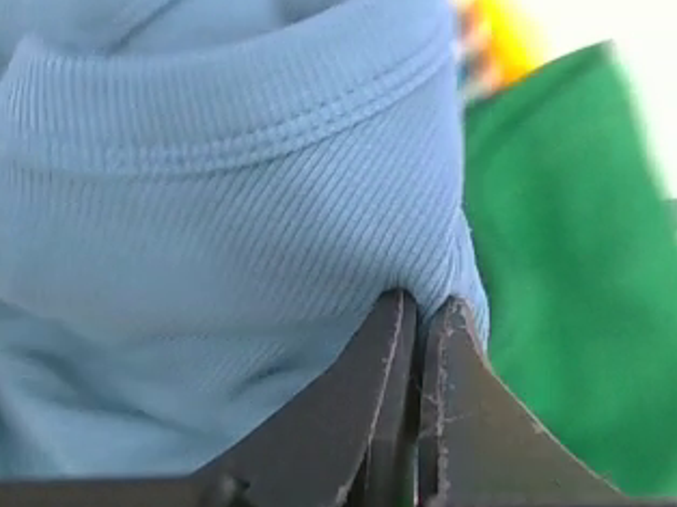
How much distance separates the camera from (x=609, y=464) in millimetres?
269

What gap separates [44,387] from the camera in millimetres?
197

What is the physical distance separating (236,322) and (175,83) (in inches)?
1.76

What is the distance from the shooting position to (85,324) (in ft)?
0.566

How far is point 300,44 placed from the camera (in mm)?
141

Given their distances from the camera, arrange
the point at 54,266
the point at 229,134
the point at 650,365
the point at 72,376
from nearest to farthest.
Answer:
the point at 229,134 < the point at 54,266 < the point at 72,376 < the point at 650,365

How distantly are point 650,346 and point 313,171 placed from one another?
0.156 metres

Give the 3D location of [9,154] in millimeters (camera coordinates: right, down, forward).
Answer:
(-58, -18, 158)

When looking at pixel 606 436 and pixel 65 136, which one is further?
pixel 606 436

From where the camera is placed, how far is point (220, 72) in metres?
0.142

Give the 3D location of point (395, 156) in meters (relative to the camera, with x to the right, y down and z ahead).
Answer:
(0.010, -0.017, 0.145)

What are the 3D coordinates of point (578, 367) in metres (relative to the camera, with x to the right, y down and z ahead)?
(0.078, 0.038, 0.271)

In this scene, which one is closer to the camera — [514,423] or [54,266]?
[514,423]

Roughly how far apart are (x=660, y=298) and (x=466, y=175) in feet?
0.235

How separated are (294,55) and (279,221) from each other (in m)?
0.028

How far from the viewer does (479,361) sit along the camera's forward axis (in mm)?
109

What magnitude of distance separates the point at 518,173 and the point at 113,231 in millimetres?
142

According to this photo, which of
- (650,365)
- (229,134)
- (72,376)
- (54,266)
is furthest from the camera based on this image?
(650,365)

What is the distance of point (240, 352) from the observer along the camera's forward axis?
6.51 inches

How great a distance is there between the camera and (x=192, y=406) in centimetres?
17.7

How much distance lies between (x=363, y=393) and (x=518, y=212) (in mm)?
176

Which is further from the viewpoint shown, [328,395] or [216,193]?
[216,193]

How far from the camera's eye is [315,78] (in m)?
0.141
